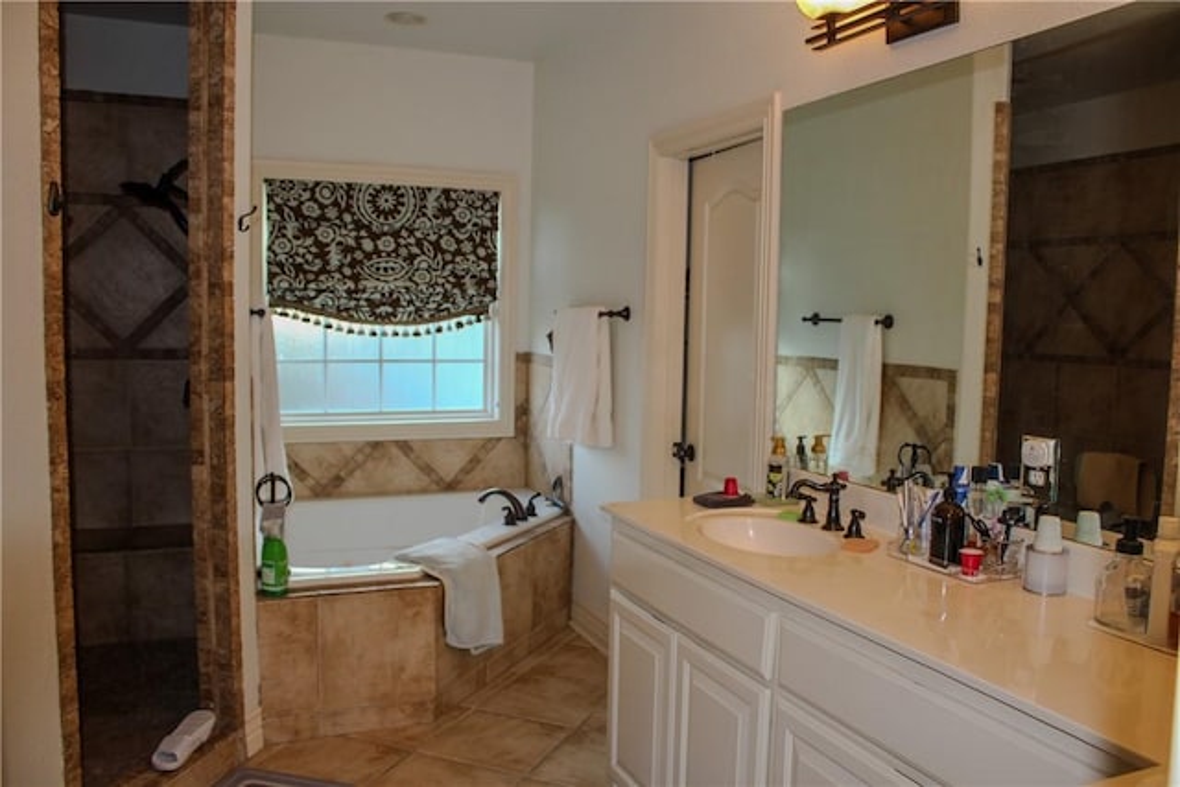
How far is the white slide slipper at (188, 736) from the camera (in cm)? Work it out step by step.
Edges: (212, 711), (155, 770)
Actual size across the line of sight ≈ 23.3 cm
Size in the image = √((212 − 155)² + (770 − 711)²) = 82 px
Focal length ≈ 950 px
Depth = focal length × actual size / size in the image = 950 × 23.3 / 82 = 269.9 cm
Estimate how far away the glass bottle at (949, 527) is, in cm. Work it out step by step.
Edges: (950, 487), (945, 567)
Actual size across the line of sight ≈ 16.5 cm
Size in the image = √((950 − 945)² + (567 − 487)²) = 80 px
Depth = focal length × actual size / size in the image = 950 × 16.5 / 80 = 195.9 cm
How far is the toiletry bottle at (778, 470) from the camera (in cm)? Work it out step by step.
Edges: (778, 434), (776, 498)
Actual size across the line of sight ≈ 17.9 cm
Size in the image = √((778 − 776)² + (498 − 434)²) = 64 px
Depth = focal length × actual size / size in the image = 950 × 17.9 / 64 = 265.7 cm
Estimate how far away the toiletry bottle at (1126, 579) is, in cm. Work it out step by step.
Edges: (1131, 519), (1119, 633)
Actual size across the line of sight ≈ 19.6 cm
Size in the image = √((1131 − 1119)² + (633 − 519)²) = 115 px
Depth = focal length × actual size / size in the image = 950 × 19.6 / 115 = 161.9 cm
